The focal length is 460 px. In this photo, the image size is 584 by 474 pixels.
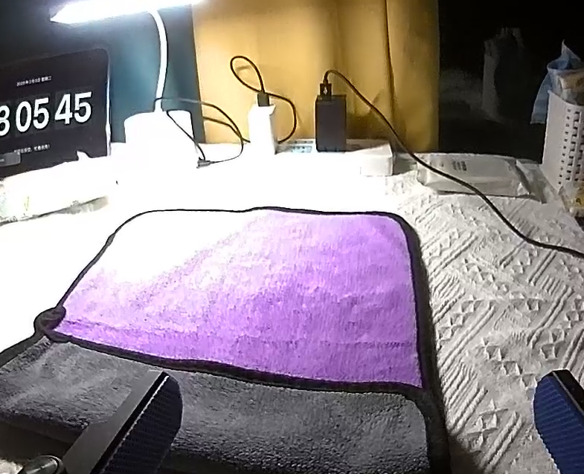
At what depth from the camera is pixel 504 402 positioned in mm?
242

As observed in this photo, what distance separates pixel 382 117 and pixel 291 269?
300 mm

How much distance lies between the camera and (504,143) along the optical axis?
58.3 cm

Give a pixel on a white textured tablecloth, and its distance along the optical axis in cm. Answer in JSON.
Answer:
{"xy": [550, 293], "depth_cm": 32.7}

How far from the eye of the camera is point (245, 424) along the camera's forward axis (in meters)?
0.23

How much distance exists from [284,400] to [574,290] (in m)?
0.25

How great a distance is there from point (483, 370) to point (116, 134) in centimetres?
58.3

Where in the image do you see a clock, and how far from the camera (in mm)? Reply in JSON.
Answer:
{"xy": [38, 118], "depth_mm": 583}

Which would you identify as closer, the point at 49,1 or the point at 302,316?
the point at 302,316

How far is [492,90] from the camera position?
0.55 meters

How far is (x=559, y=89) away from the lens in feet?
1.50

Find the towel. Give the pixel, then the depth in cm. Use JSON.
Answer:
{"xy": [252, 293], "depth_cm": 35.2}

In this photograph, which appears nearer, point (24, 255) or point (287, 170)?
point (24, 255)

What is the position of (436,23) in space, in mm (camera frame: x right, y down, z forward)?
(174, -271, 512)

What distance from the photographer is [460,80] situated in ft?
1.82

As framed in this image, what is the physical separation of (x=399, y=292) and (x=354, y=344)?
0.07 meters

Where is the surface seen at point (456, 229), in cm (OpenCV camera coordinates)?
(16.0, -0.8, 42.9)

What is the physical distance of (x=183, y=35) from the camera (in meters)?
0.59

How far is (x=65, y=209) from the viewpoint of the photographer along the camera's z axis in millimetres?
508
